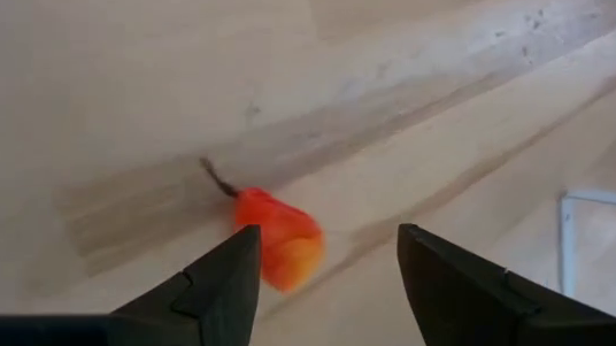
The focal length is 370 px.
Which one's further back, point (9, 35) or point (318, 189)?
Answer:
point (318, 189)
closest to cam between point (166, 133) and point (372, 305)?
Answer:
point (166, 133)
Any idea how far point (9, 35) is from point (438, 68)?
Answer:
~166 mm
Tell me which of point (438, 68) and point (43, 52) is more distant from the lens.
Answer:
point (438, 68)
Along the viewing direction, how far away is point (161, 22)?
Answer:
~106 mm
